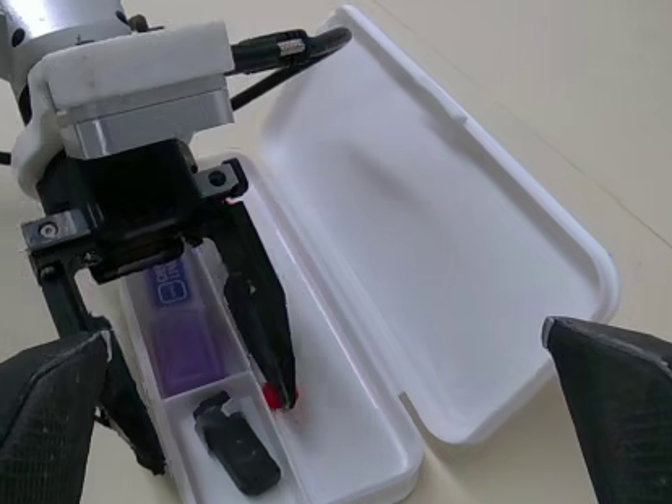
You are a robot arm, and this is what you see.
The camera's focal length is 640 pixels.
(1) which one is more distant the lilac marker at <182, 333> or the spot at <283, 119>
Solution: the spot at <283, 119>
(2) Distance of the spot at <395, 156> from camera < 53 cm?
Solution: yes
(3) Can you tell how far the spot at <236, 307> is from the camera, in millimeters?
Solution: 232 mm
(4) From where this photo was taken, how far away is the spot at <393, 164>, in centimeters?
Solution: 27.2 cm
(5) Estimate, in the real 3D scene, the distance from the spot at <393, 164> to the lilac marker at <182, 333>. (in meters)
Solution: 0.112 m
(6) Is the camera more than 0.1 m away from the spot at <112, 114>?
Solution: yes
